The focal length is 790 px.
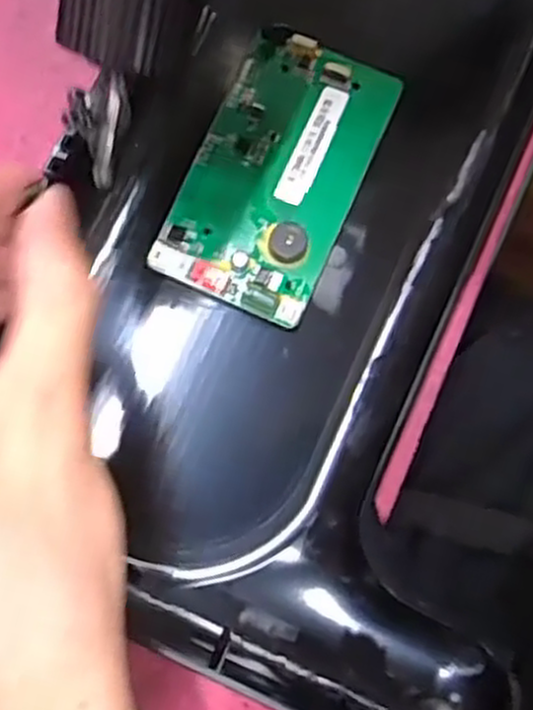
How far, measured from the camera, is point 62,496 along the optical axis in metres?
0.161

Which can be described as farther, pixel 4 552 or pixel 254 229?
pixel 254 229

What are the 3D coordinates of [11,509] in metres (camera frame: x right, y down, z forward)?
(-0.051, 0.031, 0.153)

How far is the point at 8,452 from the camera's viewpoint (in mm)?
156

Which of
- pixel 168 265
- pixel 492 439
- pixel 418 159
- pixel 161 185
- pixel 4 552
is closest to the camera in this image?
pixel 4 552

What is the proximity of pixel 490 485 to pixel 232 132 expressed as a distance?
265 millimetres

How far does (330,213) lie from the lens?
29.8cm

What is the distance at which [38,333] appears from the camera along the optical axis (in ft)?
0.554

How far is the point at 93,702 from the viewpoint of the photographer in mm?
162

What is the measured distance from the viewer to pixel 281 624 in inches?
10.61

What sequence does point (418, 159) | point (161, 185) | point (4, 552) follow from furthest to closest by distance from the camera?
point (418, 159), point (161, 185), point (4, 552)

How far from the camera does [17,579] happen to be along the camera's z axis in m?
0.152

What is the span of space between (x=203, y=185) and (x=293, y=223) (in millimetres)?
37

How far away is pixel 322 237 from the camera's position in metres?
0.295

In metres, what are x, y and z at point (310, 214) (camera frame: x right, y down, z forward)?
(0.016, -0.052, 0.297)

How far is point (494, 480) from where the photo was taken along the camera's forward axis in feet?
1.508

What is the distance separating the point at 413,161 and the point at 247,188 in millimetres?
146

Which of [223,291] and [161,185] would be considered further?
[161,185]

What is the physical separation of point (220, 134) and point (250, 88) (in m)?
0.022

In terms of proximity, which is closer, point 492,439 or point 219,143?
point 219,143

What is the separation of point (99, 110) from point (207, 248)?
0.093 meters

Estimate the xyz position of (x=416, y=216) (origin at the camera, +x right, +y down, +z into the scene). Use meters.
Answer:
(0.076, -0.071, 0.410)
